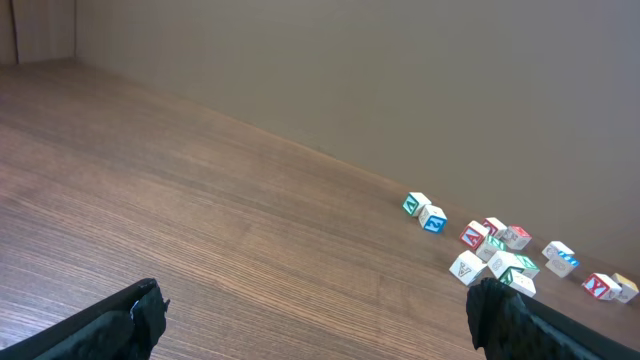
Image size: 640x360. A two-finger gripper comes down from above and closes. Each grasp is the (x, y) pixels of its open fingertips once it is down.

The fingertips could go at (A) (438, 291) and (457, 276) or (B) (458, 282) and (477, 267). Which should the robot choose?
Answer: B

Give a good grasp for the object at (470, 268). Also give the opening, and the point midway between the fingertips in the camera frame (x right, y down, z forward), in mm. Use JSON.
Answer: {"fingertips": [[447, 258], [480, 288]], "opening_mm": 56, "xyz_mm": [193, 124, 436]}

